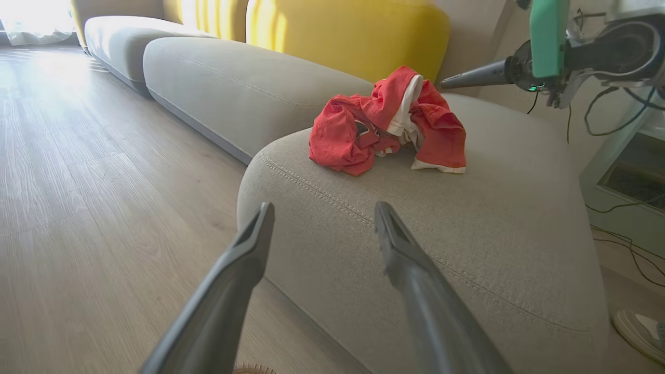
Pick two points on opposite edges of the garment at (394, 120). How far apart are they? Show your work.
Physical size ≈ 21.8 cm
Endpoints: (314, 122), (458, 119)
Size in the image = √((458 − 314)² + (122 − 119)²) = 144 px
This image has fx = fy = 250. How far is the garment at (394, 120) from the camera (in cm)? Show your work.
Distance from the camera = focal length × physical size / size in the image = 250 × 21.8 / 144 = 37.8 cm
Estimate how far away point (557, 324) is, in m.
0.257
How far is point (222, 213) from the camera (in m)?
0.788
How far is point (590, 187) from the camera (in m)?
1.111
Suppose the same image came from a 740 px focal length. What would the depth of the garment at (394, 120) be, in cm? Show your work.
Distance from the camera = focal length × physical size / size in the image = 740 × 21.8 / 144 = 112.0 cm
